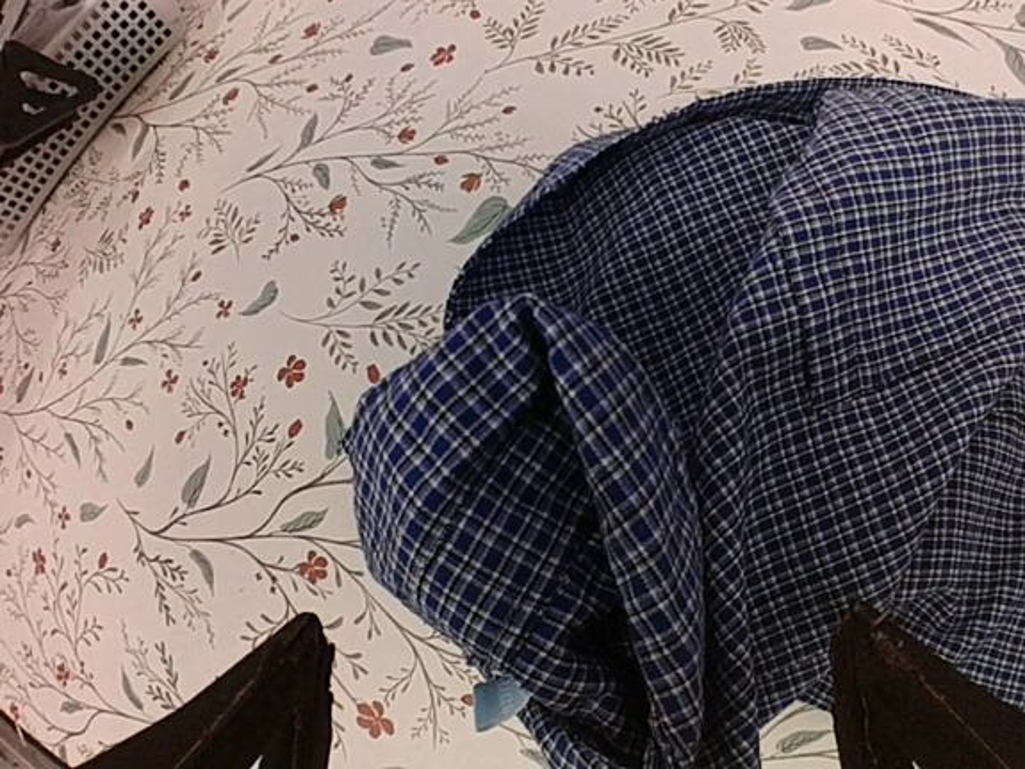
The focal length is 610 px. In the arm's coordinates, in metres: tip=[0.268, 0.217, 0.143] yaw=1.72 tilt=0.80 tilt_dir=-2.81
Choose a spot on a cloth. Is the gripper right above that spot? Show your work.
Cloth: pixel (790, 357)
Going straight down, the gripper lands at: (613, 622)
Gap right in the picture ≈ 0.051 m
Gap up in the picture ≈ 0.070 m
Picture right, in the arm's axes = (cos(yaw), sin(yaw)) = (cos(1.72), sin(1.72)) = (-0.149, 0.989)
Picture up, in the arm's axes = (-sin(yaw), cos(yaw)) = (-0.989, -0.149)
Move = gap right * picture right + gap up * picture up = 0.051 * (-0.149, 0.989) + 0.070 * (-0.989, -0.149) = (-0.077, 0.040) m
Target = tip + move = (0.268, 0.217) + (-0.077, 0.040) = (0.191, 0.257) m
Length of the move = sqrt((-0.077)^2 + 0.040^2) = 0.087 m
Lined up (within 0.02 m)? 0.087 >= 0.02, so no
